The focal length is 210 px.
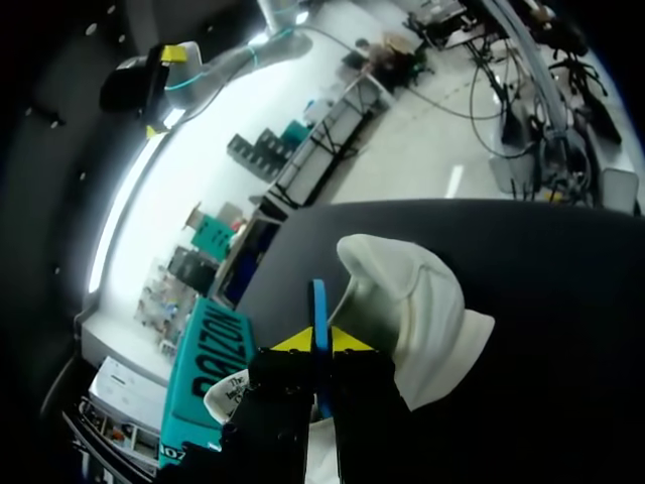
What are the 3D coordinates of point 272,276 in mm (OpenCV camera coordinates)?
(-141, 81, 576)

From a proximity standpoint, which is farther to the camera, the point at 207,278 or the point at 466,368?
the point at 207,278

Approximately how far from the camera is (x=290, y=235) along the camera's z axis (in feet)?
2.106

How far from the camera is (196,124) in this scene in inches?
90.09

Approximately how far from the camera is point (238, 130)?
252.4 cm

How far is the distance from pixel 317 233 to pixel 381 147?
229.6 centimetres

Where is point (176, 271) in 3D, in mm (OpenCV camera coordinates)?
(-1781, 293, 2134)

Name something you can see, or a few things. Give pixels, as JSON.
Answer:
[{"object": "thin blue insole", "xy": [317, 303]}]

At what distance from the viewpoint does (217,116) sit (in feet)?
7.786

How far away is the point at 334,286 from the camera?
32.0 cm

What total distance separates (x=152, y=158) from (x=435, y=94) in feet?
12.938

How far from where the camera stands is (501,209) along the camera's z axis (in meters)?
0.152

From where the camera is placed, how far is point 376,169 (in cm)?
214.4

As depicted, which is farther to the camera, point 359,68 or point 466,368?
point 359,68

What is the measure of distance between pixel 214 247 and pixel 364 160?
218.4 cm

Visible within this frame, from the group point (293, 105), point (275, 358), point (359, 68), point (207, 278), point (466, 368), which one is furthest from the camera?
point (359, 68)

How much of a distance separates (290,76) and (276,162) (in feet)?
5.661

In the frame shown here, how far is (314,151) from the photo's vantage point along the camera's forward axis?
3114 mm
